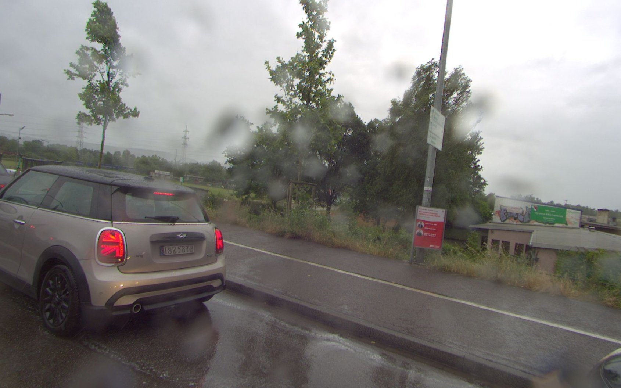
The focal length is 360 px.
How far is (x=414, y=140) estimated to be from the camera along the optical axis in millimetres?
31962

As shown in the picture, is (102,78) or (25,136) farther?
(25,136)

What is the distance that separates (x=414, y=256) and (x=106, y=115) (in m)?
15.7

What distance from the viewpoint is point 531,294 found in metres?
6.44

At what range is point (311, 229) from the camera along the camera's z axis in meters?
9.46

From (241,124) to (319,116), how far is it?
3465 centimetres

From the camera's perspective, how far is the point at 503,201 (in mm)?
50654

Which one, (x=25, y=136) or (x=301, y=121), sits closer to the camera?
(x=301, y=121)

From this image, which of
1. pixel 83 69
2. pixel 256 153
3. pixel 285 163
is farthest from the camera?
pixel 285 163

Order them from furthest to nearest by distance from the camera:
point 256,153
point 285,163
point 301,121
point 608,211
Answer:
point 608,211 > point 285,163 > point 256,153 > point 301,121

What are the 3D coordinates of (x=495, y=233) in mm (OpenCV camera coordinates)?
(17952, 3724, 34681)

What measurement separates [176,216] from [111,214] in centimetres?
70

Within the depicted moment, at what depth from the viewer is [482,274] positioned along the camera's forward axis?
738 centimetres

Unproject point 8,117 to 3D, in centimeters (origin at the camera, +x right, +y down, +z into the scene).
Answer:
(-1586, -389, 1947)

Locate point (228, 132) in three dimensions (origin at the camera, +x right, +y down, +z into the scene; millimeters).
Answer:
(-9910, -7254, 44397)

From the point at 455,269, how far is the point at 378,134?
32867 millimetres

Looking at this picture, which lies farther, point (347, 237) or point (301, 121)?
point (301, 121)

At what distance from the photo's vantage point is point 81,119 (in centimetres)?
1765

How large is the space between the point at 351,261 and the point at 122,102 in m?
14.3

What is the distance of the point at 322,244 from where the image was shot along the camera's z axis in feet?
30.1

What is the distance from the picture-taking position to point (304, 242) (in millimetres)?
9265

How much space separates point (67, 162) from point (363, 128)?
28325 millimetres

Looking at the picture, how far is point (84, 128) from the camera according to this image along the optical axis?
2138 centimetres
